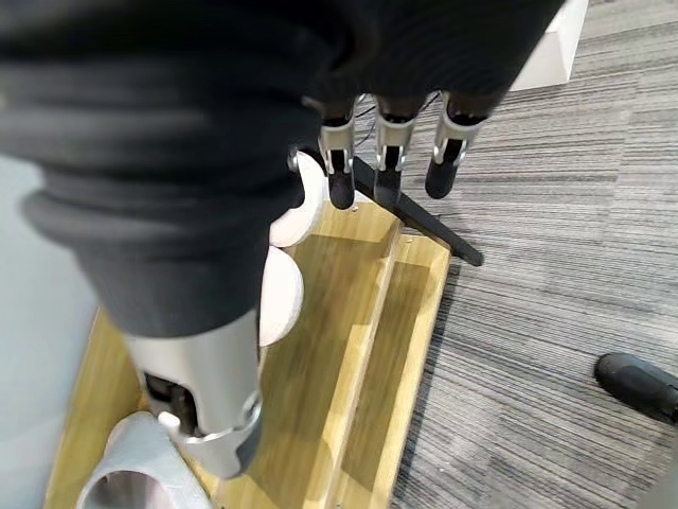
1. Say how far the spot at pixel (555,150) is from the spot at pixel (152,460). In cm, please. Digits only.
75.9
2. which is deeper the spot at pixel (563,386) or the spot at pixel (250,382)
spot at pixel (563,386)
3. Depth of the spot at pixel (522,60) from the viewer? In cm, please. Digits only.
6.6
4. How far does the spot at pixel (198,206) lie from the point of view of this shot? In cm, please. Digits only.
4.4
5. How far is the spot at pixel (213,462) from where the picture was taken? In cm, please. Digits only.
7.2
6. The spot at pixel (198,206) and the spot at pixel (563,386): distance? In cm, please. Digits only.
64.6
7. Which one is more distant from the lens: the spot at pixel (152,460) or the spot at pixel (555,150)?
spot at pixel (555,150)
